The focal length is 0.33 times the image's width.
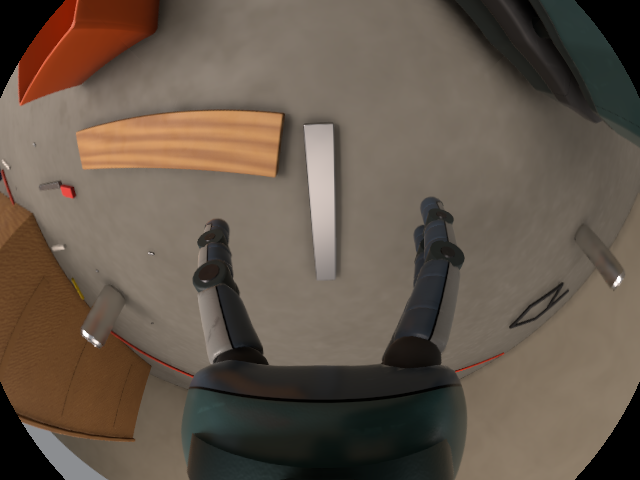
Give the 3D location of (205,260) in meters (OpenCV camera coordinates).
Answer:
(-0.052, 0.009, 0.086)

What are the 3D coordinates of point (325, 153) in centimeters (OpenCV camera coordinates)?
(0.6, -10.1, 23.3)

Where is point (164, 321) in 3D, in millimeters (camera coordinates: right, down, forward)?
(-560, 294, 576)

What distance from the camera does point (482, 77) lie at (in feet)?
0.521

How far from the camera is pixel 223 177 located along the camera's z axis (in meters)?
0.265

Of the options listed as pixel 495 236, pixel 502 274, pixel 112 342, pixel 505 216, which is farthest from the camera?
pixel 112 342

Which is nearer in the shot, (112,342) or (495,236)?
(495,236)

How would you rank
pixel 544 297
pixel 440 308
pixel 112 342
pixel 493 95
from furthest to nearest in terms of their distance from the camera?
pixel 112 342 > pixel 544 297 > pixel 493 95 > pixel 440 308

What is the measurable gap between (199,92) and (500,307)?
3.083 feet

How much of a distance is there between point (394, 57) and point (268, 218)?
10.97 inches

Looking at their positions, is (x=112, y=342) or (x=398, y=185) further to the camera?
(x=112, y=342)

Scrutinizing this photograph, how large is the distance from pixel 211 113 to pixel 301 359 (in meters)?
0.768

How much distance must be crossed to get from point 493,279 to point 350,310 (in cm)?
38.9

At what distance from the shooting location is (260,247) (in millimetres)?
345

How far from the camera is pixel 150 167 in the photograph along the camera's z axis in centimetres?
22.8

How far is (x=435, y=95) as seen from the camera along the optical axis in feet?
0.621

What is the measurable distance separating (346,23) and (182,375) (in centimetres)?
221.0

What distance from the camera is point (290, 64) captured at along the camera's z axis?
17.7 centimetres

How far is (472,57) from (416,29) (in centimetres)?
8.4

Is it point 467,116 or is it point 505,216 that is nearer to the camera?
point 467,116

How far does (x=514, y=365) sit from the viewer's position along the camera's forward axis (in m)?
0.899

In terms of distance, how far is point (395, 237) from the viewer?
329mm

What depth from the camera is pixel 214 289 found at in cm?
7.1
